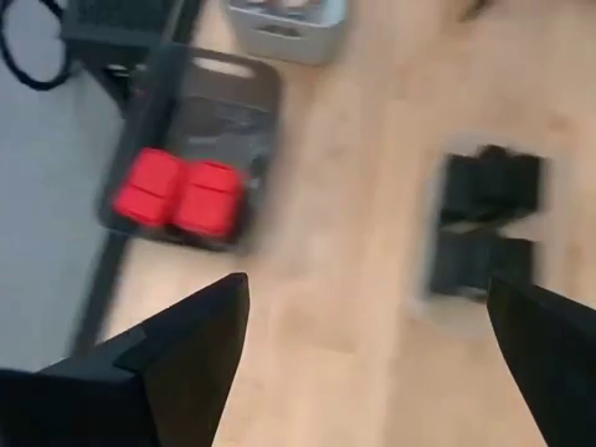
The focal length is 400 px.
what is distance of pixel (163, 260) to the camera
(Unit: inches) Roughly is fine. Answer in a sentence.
In this image, the depth of pixel (163, 260) is roughly 17 inches.
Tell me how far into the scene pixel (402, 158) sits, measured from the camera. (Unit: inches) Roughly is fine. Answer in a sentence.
From where the picture was taken, pixel (402, 158) is about 18 inches away.
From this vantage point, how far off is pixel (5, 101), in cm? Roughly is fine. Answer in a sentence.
The camera is separated from pixel (5, 101) by 139 centimetres.
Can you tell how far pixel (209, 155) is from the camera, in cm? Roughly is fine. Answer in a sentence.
Pixel (209, 155) sits 47 centimetres from the camera.
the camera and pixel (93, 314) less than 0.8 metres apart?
yes
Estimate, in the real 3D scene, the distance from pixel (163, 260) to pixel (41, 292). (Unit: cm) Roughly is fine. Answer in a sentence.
The 3D distance between pixel (163, 260) and pixel (41, 292) comes to 103 centimetres.
